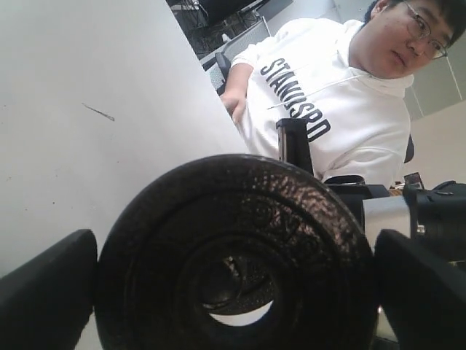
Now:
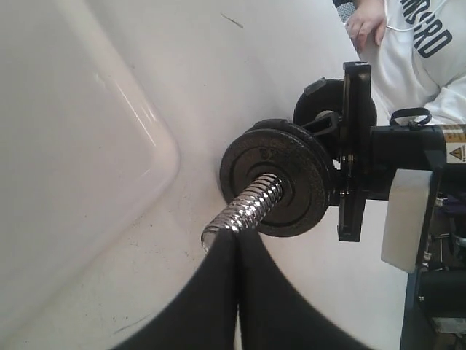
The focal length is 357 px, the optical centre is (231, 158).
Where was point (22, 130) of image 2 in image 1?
out of view
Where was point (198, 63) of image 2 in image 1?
[44, 170]
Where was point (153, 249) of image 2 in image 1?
out of view
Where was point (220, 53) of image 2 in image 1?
[81, 153]
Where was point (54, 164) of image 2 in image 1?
out of view
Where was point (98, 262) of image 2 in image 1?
out of view
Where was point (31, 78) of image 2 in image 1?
out of view
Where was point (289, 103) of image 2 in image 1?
hidden
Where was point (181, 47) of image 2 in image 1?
[16, 149]
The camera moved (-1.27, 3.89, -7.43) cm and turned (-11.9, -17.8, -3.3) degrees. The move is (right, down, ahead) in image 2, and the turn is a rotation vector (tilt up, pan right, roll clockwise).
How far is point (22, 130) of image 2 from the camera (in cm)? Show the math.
In image 1: out of view, so can't triangulate
Estimated depth: about 20.8 cm
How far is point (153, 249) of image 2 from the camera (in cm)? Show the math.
In image 1: out of view, so can't triangulate
Estimated depth: about 25.3 cm
